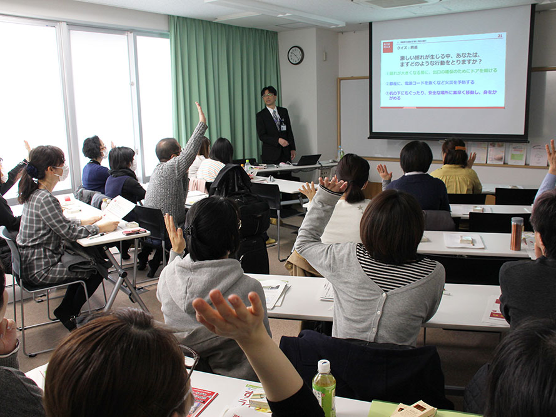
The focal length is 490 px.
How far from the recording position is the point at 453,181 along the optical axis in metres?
4.57

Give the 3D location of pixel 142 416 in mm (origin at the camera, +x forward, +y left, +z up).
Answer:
(730, 201, -310)

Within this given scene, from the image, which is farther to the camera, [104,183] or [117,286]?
[104,183]

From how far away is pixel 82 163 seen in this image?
583 centimetres

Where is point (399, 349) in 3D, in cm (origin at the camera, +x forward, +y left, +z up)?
(153, -38, -44)

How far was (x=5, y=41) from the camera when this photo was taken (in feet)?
16.8

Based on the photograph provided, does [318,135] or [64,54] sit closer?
[64,54]

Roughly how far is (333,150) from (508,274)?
21.9 ft

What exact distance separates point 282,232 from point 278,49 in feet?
10.8

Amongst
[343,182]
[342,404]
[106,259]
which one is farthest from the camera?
[106,259]

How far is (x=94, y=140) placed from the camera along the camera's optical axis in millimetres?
4929

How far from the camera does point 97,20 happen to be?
571 centimetres

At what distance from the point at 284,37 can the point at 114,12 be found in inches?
116

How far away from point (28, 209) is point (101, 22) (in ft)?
10.7

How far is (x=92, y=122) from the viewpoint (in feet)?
19.3

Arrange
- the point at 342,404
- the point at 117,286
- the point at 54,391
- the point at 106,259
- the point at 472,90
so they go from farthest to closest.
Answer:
the point at 472,90 → the point at 106,259 → the point at 117,286 → the point at 342,404 → the point at 54,391

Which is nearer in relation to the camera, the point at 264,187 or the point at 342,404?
the point at 342,404

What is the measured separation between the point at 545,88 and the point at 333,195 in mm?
5531

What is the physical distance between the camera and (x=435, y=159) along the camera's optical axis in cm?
747

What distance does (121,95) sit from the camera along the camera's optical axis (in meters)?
6.14

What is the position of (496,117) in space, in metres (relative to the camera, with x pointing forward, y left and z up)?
(6.67, -2.97, 1.23)

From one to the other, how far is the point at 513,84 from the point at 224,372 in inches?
240

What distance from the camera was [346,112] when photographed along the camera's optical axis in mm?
8161
